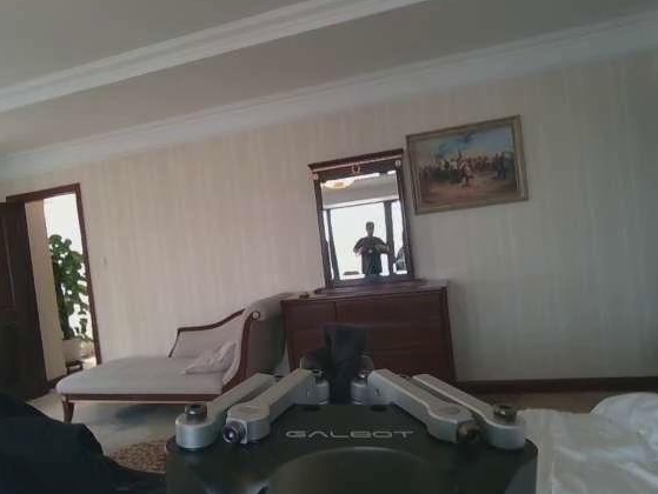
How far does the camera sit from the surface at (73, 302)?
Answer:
around 494.5 cm
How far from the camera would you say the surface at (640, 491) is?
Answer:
around 104.1 cm
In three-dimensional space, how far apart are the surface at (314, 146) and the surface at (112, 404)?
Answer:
around 282.9 cm
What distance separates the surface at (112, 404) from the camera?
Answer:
around 392.6 cm
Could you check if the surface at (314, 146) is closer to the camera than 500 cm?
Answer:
yes
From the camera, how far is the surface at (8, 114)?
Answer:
around 335.3 cm
